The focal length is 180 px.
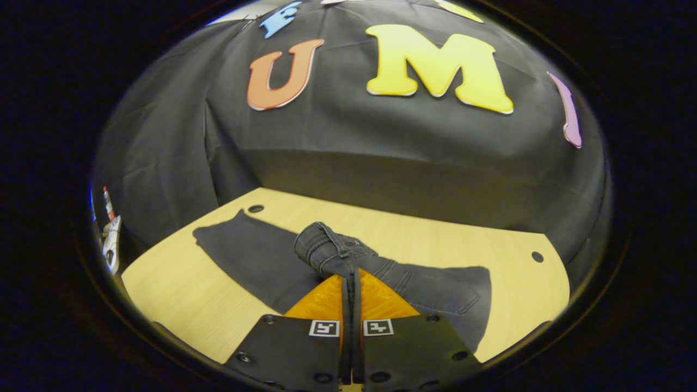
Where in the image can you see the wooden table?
(179, 293)

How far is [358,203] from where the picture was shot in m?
0.621

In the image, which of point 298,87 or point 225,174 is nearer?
point 298,87

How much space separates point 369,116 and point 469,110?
0.274 meters

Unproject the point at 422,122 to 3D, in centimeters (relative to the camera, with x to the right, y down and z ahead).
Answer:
(18.6, -22.5, 37.7)

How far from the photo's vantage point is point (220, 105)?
54.2cm

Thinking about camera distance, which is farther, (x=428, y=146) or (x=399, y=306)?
(x=428, y=146)

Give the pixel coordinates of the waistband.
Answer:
(321, 247)

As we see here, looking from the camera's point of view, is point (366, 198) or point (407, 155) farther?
point (366, 198)

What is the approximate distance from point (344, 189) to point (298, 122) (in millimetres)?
303

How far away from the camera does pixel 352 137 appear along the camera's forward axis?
46.8 cm

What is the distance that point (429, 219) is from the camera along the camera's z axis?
60.1 centimetres

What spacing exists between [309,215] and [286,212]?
9.2cm

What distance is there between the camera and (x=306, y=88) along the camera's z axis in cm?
42.8

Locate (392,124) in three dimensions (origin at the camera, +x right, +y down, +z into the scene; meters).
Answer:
(0.113, -0.224, 0.409)

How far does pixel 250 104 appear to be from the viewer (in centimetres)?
52.6

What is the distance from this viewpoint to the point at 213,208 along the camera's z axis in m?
0.791

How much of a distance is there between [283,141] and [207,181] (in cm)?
59.3

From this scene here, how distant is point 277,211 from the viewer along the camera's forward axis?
63.5 cm
